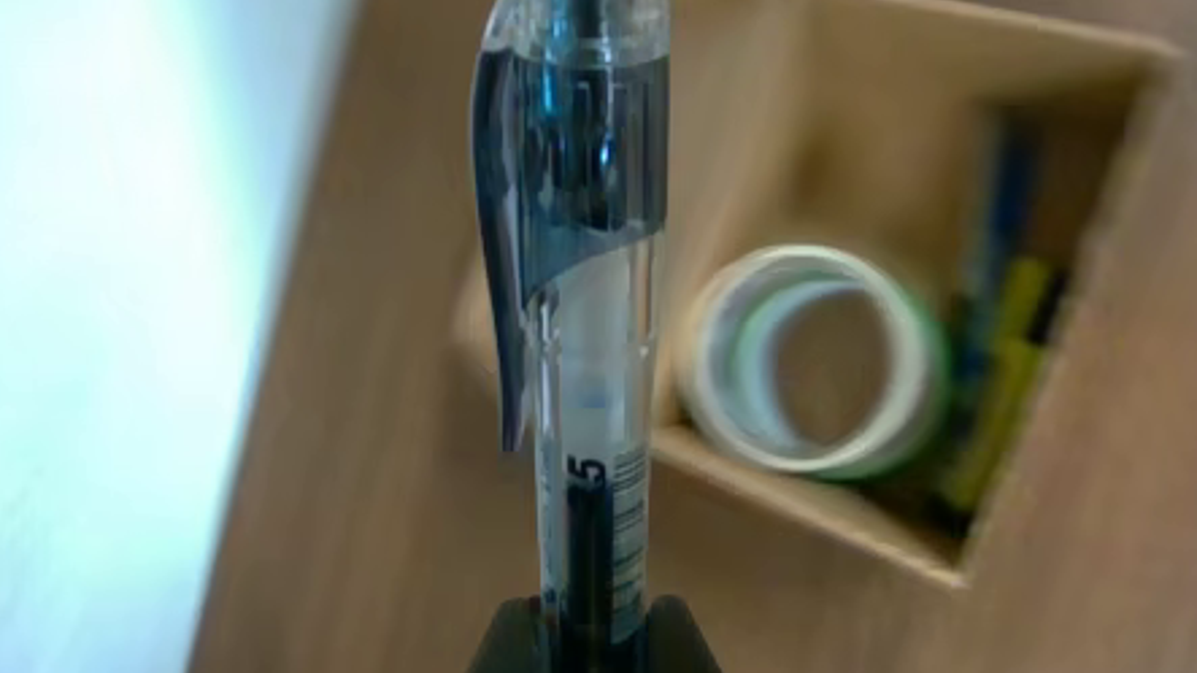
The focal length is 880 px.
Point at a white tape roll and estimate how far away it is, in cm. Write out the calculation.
Location: (787, 277)
Edge pixels: (690, 312), (939, 416)
Size in pixels = sqrt((939 - 690)^2 + (416 - 312)^2) = 270 px
Actual size: about 11.1 cm
Distance from the camera = focal length * actual size / size in pixels = 880 * 11.1 / 270 = 36.2 cm
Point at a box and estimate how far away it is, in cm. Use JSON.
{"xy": [836, 74], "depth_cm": 41.2}
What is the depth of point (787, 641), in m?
0.421
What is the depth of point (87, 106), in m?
0.437
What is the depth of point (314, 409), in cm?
55.5
